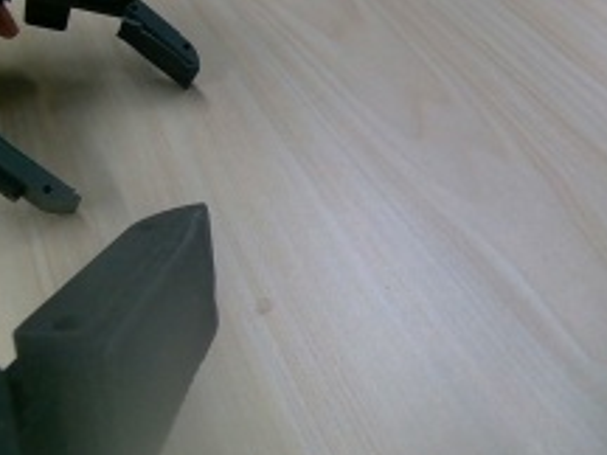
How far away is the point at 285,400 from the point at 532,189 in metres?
0.117

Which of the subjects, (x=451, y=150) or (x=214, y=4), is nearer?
(x=451, y=150)

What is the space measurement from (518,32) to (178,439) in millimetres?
224

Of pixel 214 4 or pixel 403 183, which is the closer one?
pixel 403 183

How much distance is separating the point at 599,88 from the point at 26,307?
0.800 feet

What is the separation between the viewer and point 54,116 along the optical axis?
1.017 feet

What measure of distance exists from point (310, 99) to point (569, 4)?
0.447 feet

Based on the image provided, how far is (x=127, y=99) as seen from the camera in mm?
307

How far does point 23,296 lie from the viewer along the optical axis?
0.246 metres

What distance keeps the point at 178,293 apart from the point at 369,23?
0.248 metres

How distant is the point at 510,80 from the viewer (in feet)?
0.847

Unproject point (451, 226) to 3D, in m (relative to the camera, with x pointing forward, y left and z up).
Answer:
(0.221, -0.055, 0.001)

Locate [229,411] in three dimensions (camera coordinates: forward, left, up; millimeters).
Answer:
(200, 22, -58)

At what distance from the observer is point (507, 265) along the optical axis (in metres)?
0.207

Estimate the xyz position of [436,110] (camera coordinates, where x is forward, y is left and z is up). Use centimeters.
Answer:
(25.6, -5.8, 5.0)

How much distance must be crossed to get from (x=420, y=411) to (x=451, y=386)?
0.041 feet

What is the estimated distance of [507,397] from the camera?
0.595 ft

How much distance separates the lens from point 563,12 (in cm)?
27.7

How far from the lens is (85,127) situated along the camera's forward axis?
11.83 inches

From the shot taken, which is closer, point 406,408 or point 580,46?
point 406,408

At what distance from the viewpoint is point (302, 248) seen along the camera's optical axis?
0.757ft

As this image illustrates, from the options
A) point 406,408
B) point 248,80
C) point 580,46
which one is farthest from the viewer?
point 248,80

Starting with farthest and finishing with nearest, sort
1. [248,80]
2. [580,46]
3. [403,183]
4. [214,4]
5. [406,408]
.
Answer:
1. [214,4]
2. [248,80]
3. [580,46]
4. [403,183]
5. [406,408]
